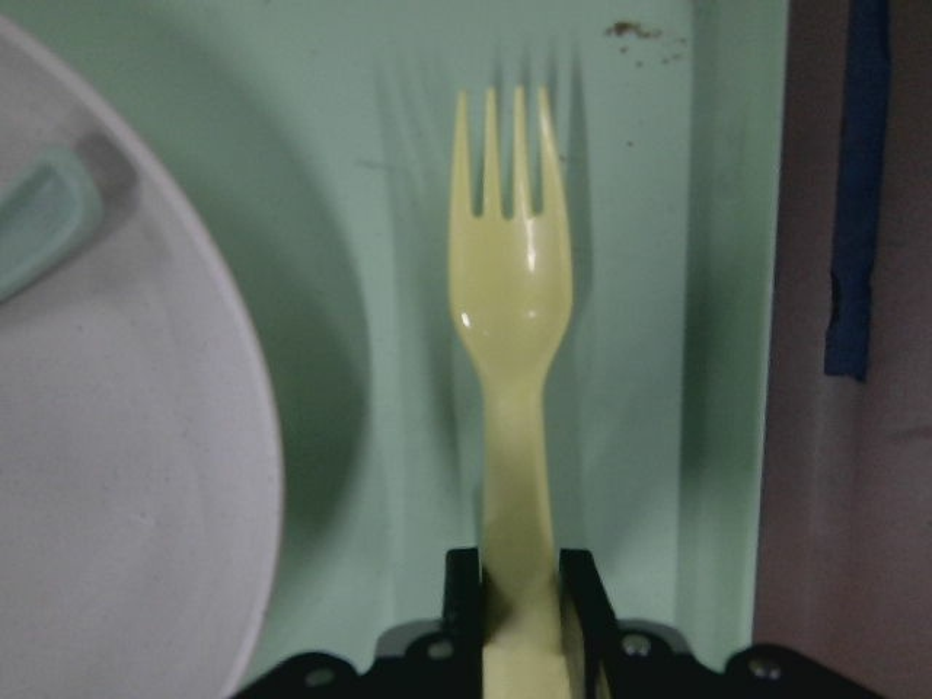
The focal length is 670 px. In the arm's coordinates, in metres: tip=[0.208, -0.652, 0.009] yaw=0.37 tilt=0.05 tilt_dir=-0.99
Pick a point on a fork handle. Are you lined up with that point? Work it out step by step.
Fork handle: at (522, 600)
Where the gripper would land: (520, 597)
Error right in the picture ≈ -0.001 m
Error up in the picture ≈ 0.008 m
Picture right, in the arm's axes = (cos(yaw), sin(yaw)) = (cos(0.37), sin(0.37)) = (0.932, 0.362)
Picture up, in the arm's axes = (-sin(yaw), cos(yaw)) = (-0.362, 0.932)
Move = error right × picture right + error up × picture up = -0.001 × (0.932, 0.362) + 0.008 × (-0.362, 0.932) = (-0.004, 0.007) m
Goal = tip + move = (0.208, -0.652) + (-0.004, 0.007) = (0.204, -0.645) m
Length of the move = √((-0.004)² + 0.007²) = 0.008 m
Lined up (within 0.02 m)? 0.008 < 0.02, so yes
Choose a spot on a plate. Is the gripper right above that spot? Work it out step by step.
Plate: at (140, 459)
Where the gripper would land: (520, 597)
Error right in the picture ≈ -0.087 m
Error up in the picture ≈ 0.036 m
Picture right, in the arm's axes = (cos(yaw), sin(yaw)) = (cos(0.37), sin(0.37)) = (0.932, 0.362)
Picture up, in the arm's axes = (-sin(yaw), cos(yaw)) = (-0.362, 0.932)
Move = error right × picture right + error up × picture up = -0.087 × (0.932, 0.362) + 0.036 × (-0.362, 0.932) = (-0.094, 0.002) m
Goal = tip + move = (0.208, -0.652) + (-0.094, 0.002) = (0.114, -0.650) m
Length of the move = √((-0.094)² + 0.002²) = 0.094 m
Lined up (within 0.02 m)? 0.094 ≥ 0.02, so no
